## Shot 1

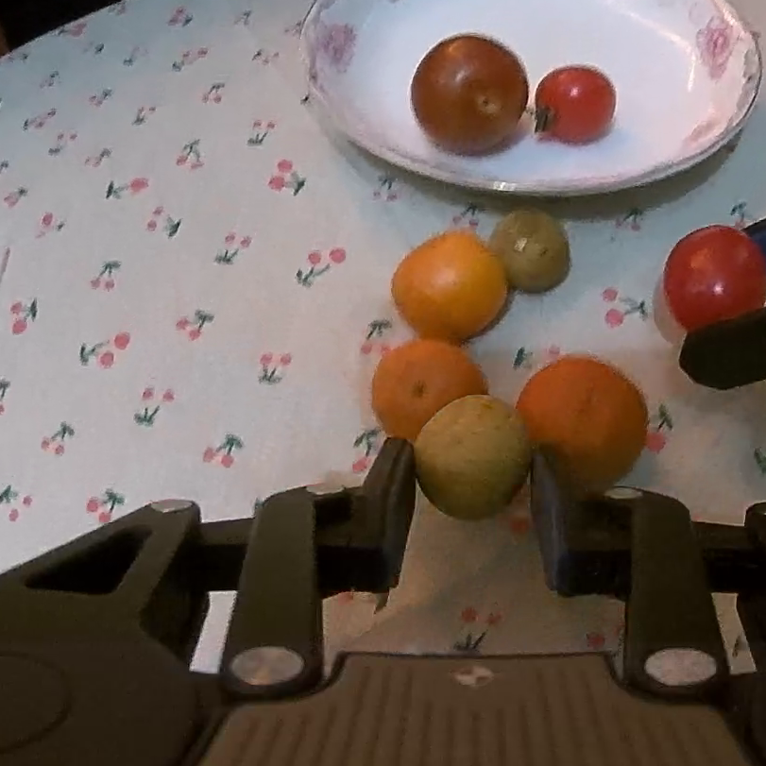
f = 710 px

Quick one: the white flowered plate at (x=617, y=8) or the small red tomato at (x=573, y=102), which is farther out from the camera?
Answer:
the white flowered plate
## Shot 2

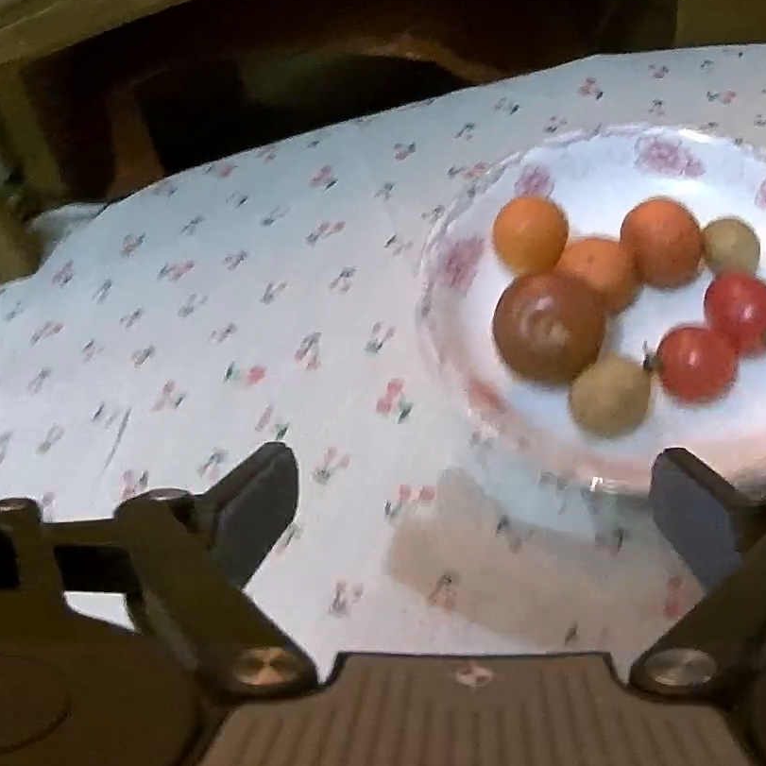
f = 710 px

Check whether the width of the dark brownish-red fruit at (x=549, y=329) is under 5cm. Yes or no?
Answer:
yes
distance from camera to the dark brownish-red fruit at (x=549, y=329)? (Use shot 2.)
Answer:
23.7cm
